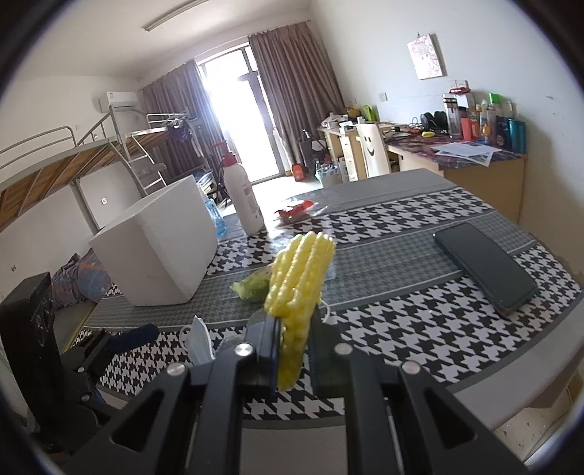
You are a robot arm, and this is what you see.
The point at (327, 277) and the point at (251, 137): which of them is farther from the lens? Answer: The point at (251, 137).
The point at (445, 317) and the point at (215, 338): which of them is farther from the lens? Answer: The point at (215, 338).
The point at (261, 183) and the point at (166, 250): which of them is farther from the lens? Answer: The point at (261, 183).
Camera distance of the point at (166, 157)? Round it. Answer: About 134 inches.
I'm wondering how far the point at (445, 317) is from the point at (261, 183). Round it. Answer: About 158 inches.
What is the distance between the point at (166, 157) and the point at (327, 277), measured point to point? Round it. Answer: About 169 inches.
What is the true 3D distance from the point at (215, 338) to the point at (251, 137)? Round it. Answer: About 154 inches.
